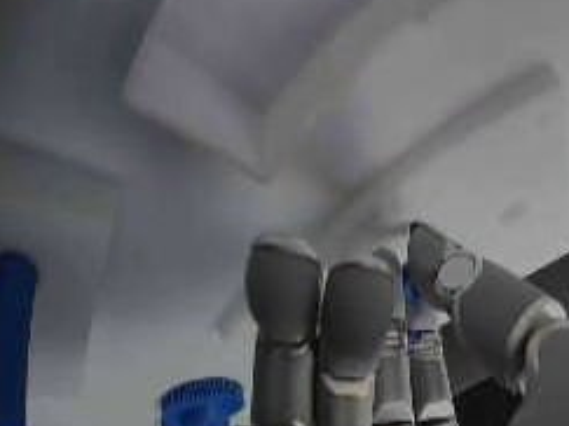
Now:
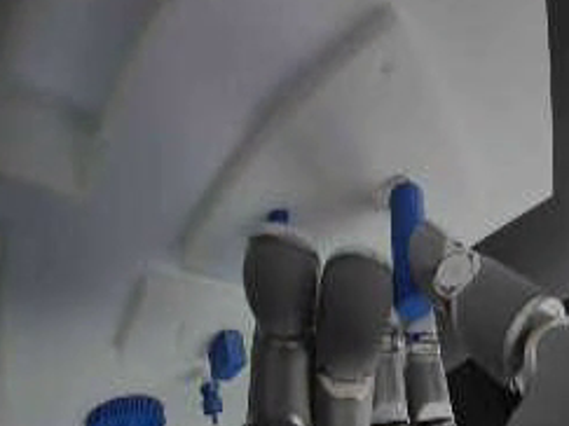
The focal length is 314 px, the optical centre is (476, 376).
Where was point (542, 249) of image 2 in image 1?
out of view
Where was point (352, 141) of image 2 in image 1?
[489, 165]
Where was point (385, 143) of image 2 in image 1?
[513, 170]
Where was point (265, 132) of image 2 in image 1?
[422, 144]
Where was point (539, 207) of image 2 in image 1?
out of view
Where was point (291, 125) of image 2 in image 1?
[446, 143]
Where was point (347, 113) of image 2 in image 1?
[493, 140]
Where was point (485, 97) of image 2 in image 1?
out of view
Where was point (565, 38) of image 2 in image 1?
out of view
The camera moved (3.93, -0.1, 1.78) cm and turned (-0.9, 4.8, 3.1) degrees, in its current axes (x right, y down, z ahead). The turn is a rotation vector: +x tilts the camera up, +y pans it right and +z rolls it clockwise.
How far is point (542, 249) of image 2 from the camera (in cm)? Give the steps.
Match in image 1: out of view, so can't triangulate
Depth ≈ 31.5 cm
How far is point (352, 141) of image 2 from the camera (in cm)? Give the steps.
Match in image 1: (489, 165)
Lens distortion: too large to triangulate
Depth ≈ 10.4 cm
